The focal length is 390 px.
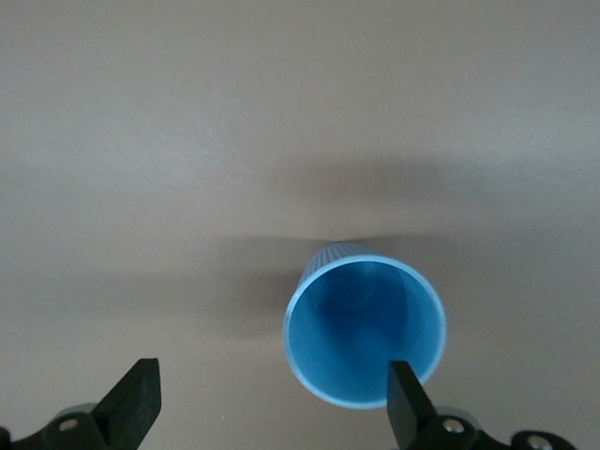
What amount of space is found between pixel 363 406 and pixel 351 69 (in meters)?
0.222

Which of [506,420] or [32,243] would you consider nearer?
[32,243]

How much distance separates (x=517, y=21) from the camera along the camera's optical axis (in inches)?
11.05

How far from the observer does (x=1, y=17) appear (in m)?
0.273

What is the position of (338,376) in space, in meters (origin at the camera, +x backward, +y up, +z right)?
(-0.226, -0.088, 0.022)

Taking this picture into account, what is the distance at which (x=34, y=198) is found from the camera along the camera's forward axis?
0.292m

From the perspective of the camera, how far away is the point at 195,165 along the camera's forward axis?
0.291 metres

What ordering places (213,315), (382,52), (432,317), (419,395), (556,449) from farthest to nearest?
(213,315)
(382,52)
(432,317)
(419,395)
(556,449)

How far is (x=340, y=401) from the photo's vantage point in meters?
0.203

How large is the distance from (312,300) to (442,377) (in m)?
0.129

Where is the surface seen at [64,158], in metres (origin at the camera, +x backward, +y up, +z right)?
(-0.288, 0.049, -0.174)

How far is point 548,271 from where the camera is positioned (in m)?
0.309

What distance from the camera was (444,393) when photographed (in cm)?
32.3

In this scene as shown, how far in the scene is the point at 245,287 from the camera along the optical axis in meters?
0.306

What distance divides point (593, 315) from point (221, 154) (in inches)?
12.68

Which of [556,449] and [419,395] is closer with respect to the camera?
[556,449]

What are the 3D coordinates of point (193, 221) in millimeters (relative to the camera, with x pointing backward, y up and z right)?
(-297, 3, -81)

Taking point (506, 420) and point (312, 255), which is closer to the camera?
point (312, 255)

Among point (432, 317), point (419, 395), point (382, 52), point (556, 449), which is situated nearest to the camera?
point (556, 449)

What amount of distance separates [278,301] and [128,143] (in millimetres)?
163

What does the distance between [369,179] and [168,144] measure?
15.0cm

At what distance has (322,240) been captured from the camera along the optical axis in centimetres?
30.2

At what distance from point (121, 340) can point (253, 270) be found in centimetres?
12.2
